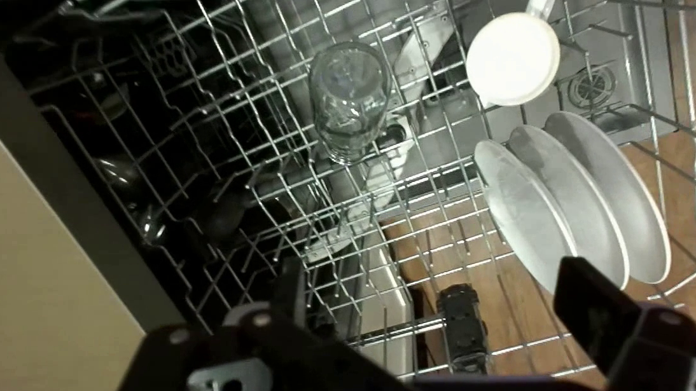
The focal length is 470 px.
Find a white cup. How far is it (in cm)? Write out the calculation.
Position in the image: (514, 58)
Edge pixels: (466, 61), (559, 47)
Size in pixels = √((559 − 466)² + (61 − 47)²) = 94 px
Actual size ≈ 8.1 cm
Depth = focal length × actual size ÷ size in pixels = 470 × 8.1 ÷ 94 = 40.5 cm
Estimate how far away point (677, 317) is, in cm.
11.6
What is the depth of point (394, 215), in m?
0.654
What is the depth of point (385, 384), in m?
0.086
